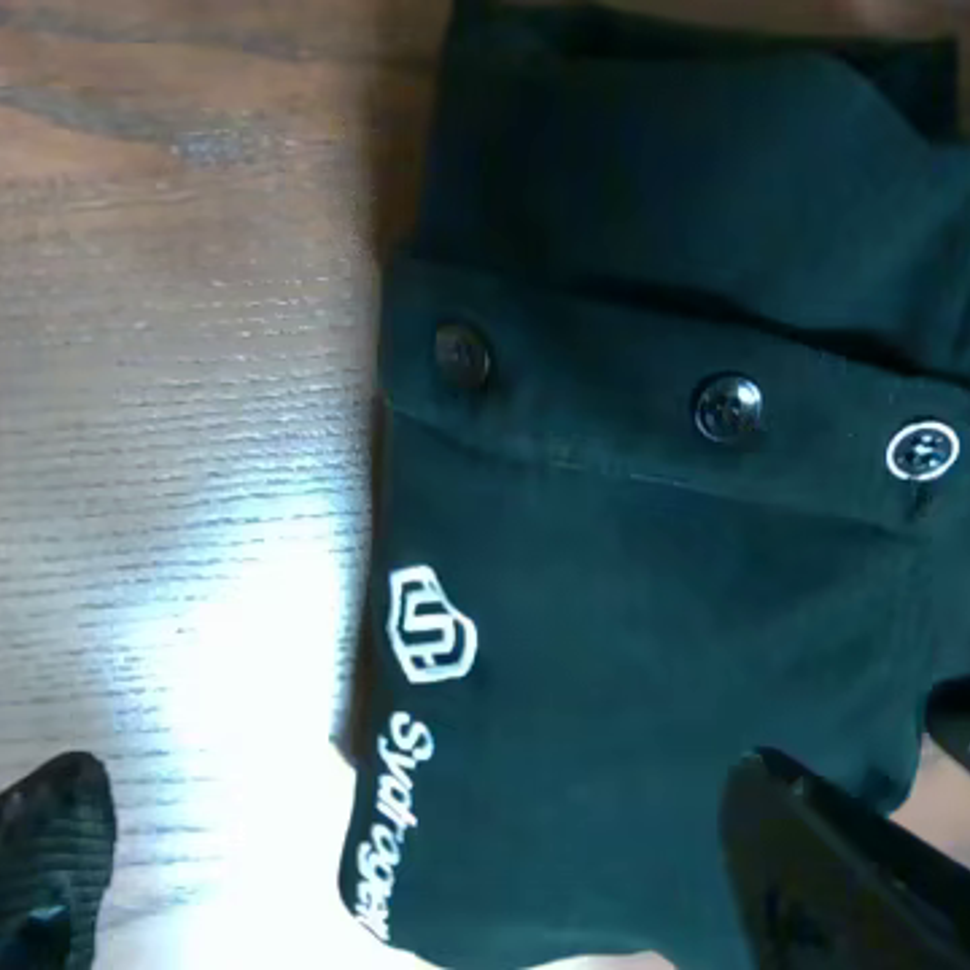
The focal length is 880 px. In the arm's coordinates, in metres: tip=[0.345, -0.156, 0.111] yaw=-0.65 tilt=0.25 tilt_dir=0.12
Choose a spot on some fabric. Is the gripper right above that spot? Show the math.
Fabric: at (669, 602)
Spot straight below the gripper: (325, 490)
Offset right in the picture ≈ 0.064 m
Offset up in the picture ≈ -0.010 m
Picture right, in the arm's axes = (cos(yaw), sin(yaw)) = (cos(-0.65), sin(-0.65)) = (0.796, -0.605)
Picture up, in the arm's axes = (-sin(yaw), cos(yaw)) = (0.605, 0.796)
Move = offset right × picture right + offset up × picture up = 0.064 × (0.796, -0.605) + (-0.010) × (0.605, 0.796) = (0.045, -0.047) m
New position = tip + move = (0.345, -0.156) + (0.045, -0.047) = (0.390, -0.203) m
Distance to move = √(0.045² + (-0.047)²) = 0.065 m
Lined up (within 0.02 m)? 0.065 ≥ 0.02, so no
